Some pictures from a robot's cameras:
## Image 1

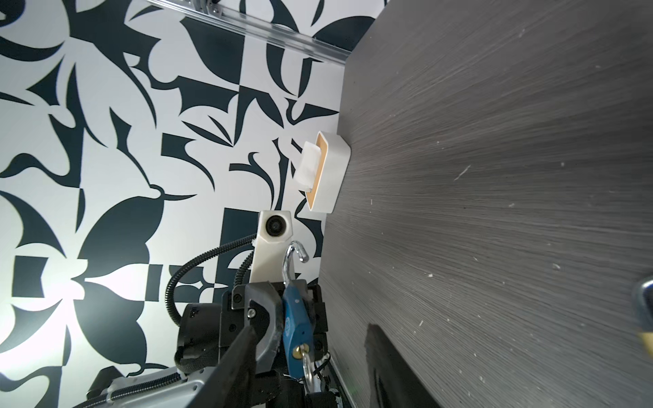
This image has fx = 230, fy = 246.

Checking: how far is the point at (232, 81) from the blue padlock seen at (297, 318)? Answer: Roughly 67.6cm in a straight line.
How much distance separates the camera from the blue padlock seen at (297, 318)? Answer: It's about 13.5cm away.
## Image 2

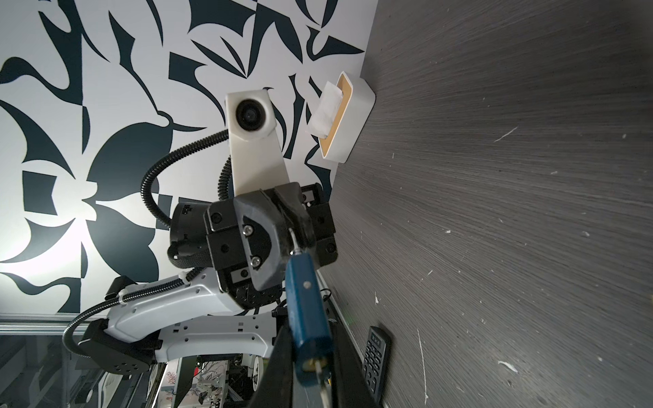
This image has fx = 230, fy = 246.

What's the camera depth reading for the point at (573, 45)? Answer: Maybe 20.2cm.
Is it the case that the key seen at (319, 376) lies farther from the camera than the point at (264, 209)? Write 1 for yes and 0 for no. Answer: 0
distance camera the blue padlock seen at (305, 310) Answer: About 8.1cm.
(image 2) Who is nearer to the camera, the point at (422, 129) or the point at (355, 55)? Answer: the point at (422, 129)
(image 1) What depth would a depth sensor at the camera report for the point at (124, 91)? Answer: Approximately 57.6cm.
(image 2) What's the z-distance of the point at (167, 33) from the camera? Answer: It's 53.1cm away.
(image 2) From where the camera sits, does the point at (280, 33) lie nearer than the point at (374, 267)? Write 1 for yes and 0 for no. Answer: 0
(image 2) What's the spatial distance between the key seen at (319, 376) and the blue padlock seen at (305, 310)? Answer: approx 1.9cm
